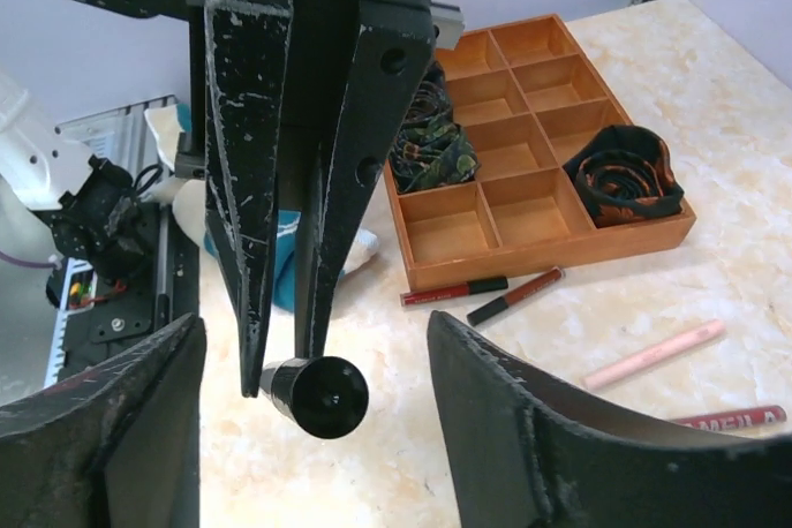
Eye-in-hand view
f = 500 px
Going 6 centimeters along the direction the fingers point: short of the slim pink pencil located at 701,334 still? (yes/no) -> Yes.
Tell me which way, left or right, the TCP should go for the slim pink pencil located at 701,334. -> Right.
